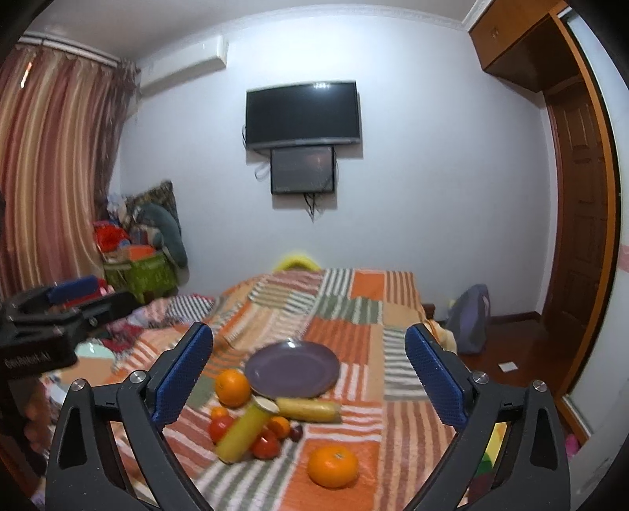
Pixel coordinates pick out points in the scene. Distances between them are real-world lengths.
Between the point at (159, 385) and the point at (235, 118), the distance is 1.77m.
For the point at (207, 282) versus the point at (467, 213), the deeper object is the point at (207, 282).
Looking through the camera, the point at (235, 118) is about 1.43m away.
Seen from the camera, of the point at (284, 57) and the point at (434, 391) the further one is the point at (284, 57).
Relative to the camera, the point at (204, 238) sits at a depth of 1.66m.
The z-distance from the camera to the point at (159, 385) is 0.07m.
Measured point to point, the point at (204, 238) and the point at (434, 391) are 1.79m apart.
